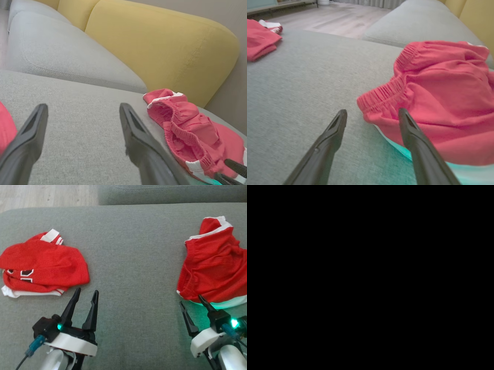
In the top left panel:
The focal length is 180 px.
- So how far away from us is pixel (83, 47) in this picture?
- 850 mm
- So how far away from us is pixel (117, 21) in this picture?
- 1218 mm
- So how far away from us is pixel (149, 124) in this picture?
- 373 mm
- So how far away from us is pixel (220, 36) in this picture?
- 801 mm
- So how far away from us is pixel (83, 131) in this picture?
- 263 mm
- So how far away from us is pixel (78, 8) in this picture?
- 1761 mm
